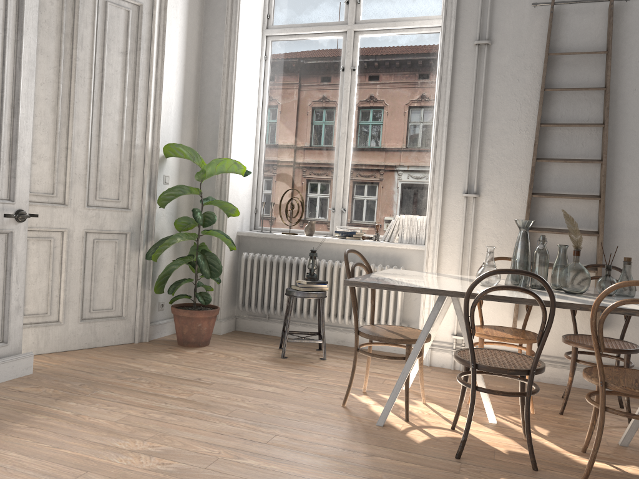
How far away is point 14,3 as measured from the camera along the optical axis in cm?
323

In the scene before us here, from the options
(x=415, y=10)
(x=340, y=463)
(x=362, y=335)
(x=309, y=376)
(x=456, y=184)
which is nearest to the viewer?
(x=340, y=463)

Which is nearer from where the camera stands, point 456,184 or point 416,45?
point 456,184

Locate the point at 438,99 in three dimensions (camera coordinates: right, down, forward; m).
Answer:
(0.93, -1.13, 4.33)

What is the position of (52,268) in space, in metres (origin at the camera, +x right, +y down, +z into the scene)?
(-1.91, 0.17, 3.97)

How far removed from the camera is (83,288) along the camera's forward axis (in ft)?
13.6

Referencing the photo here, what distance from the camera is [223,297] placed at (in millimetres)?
5027

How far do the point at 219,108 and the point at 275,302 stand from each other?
1.82 m

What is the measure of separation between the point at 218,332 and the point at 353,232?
1.52 m

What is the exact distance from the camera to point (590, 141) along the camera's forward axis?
399 centimetres

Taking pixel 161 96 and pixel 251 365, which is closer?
pixel 251 365

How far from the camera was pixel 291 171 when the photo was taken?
5315 millimetres

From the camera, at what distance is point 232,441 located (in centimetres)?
263

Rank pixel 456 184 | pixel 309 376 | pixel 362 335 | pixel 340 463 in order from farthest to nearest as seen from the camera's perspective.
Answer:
pixel 456 184, pixel 309 376, pixel 362 335, pixel 340 463

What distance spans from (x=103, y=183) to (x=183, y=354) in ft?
4.71

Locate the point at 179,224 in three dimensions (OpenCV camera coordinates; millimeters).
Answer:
(-1187, -170, 4689)

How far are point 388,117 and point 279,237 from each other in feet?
4.82

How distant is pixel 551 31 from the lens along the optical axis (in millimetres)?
4065

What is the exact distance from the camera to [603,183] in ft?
12.7

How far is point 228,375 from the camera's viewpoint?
147 inches

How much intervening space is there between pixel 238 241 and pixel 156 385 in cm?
203

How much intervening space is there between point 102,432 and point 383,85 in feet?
12.1

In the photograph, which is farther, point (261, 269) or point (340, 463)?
point (261, 269)
